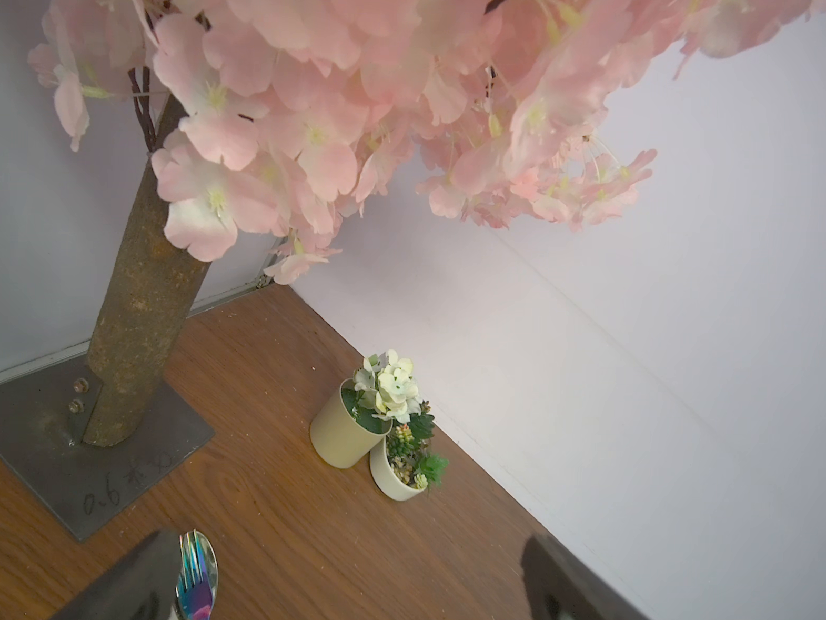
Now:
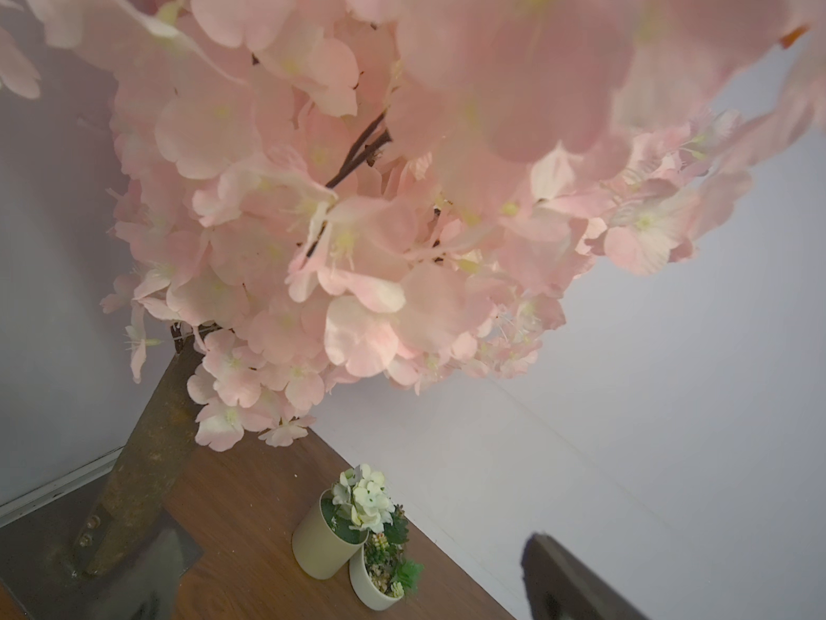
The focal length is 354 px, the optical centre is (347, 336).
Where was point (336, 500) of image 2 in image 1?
[359, 387]
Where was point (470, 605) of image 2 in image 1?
[490, 502]
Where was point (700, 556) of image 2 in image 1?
[751, 468]
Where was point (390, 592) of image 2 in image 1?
[412, 483]
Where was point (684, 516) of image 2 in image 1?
[742, 426]
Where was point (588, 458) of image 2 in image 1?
[640, 361]
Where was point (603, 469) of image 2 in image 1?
[656, 373]
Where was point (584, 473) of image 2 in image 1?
[633, 378]
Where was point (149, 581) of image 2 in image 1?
on the gripper
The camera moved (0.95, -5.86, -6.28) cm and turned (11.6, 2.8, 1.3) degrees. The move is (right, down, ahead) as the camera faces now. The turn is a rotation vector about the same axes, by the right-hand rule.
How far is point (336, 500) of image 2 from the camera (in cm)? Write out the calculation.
In image 1: (359, 387)
Lens distortion: small, but non-square pixels can throw off triangulation
Depth ≈ 43.4 cm
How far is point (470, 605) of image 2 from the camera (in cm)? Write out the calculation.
In image 1: (490, 502)
Lens distortion: small, but non-square pixels can throw off triangulation
Depth ≈ 62.0 cm
